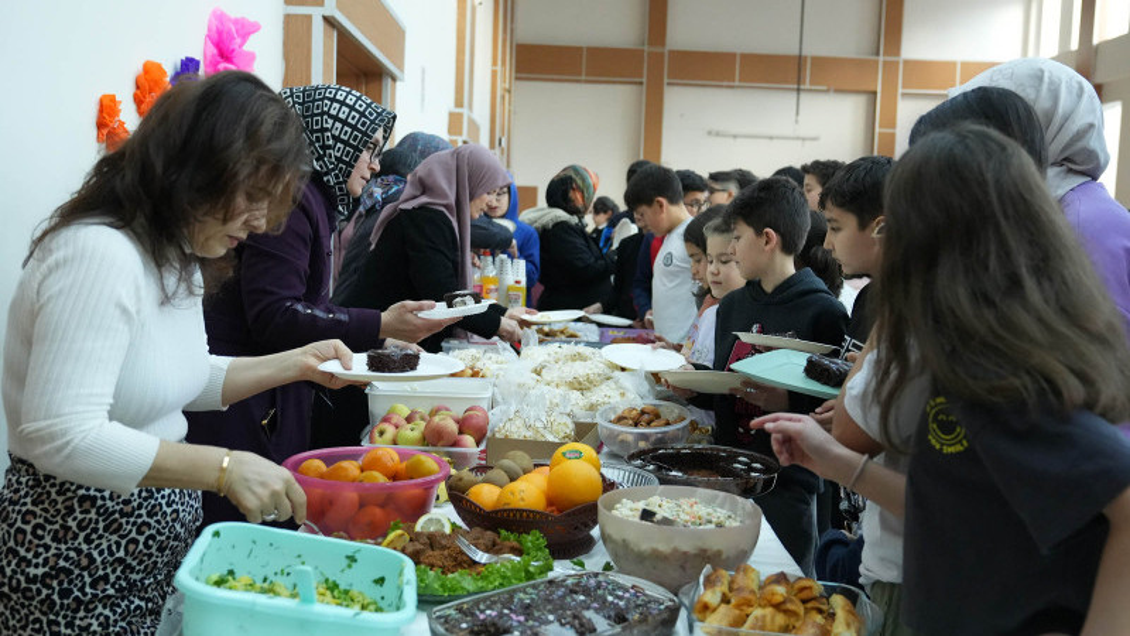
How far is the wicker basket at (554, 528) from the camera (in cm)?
161.1
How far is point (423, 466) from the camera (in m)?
1.72
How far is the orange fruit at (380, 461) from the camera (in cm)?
172.4
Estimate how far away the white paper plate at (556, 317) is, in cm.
405.9
